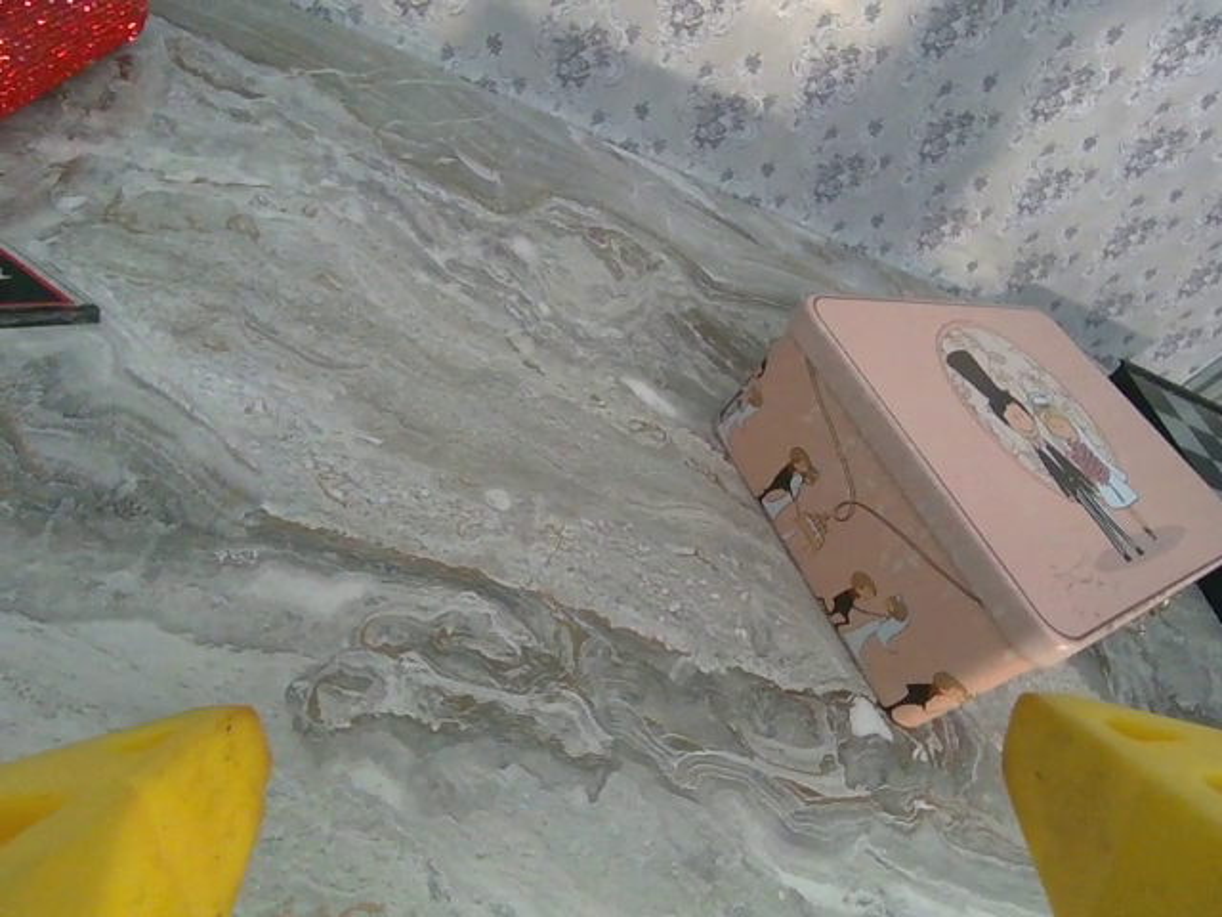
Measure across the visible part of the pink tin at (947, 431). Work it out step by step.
Real size ≈ 17.7 cm
Endpoints: (868, 300), (1078, 649)
Size in pixels = √((1078 − 868)² + (649 − 300)²) = 407 px
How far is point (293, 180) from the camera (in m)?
0.358
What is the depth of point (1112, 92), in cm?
57.8
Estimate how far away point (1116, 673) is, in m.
0.418
